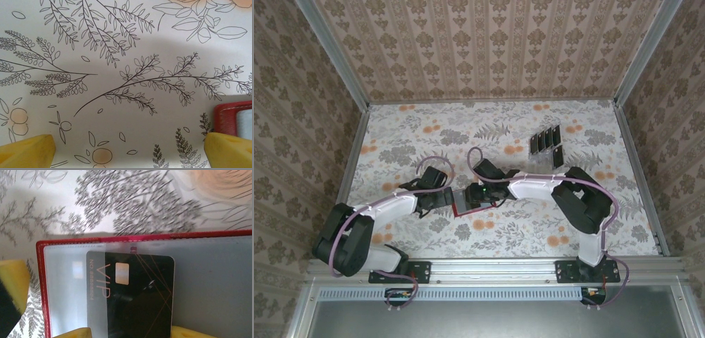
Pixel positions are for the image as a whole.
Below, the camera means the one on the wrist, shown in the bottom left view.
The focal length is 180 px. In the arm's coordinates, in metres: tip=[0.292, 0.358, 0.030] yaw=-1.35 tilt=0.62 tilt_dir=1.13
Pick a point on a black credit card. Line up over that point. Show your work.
Black credit card: at (135, 308)
Where the gripper would land: (132, 331)
Offset right in the image ~ 0.002 m
Offset up in the image ~ 0.014 m
Image right, in the arm's axes = (cos(yaw), sin(yaw)) = (cos(-1.35), sin(-1.35)) = (0.219, -0.976)
Image up, in the arm's axes = (-sin(yaw), cos(yaw)) = (0.976, 0.219)
Move = offset right * image right + offset up * image up = 0.002 * (0.219, -0.976) + 0.014 * (0.976, 0.219) = (0.014, 0.001) m
New position = tip + move = (0.292, 0.358) + (0.014, 0.001) = (0.306, 0.359) m
Distance to move = sqrt(0.014**2 + 0.001**2) = 0.014 m
Lined up to begin with (within 0.02 m)? 0.014 < 0.02, so yes
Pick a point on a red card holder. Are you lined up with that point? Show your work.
Red card holder: at (222, 285)
Where the gripper would land: (132, 331)
Offset right in the image ~ 0.043 m
Offset up in the image ~ 0.027 m
Image right, in the arm's axes = (cos(yaw), sin(yaw)) = (cos(-1.35), sin(-1.35)) = (0.219, -0.976)
Image up, in the arm's axes = (-sin(yaw), cos(yaw)) = (0.976, 0.219)
Move = offset right * image right + offset up * image up = 0.043 * (0.219, -0.976) + 0.027 * (0.976, 0.219) = (0.036, -0.036) m
New position = tip + move = (0.292, 0.358) + (0.036, -0.036) = (0.328, 0.322) m
Distance to move = sqrt(0.036**2 + (-0.036)**2) = 0.051 m
Lined up (within 0.02 m)? 0.051 >= 0.02, so no
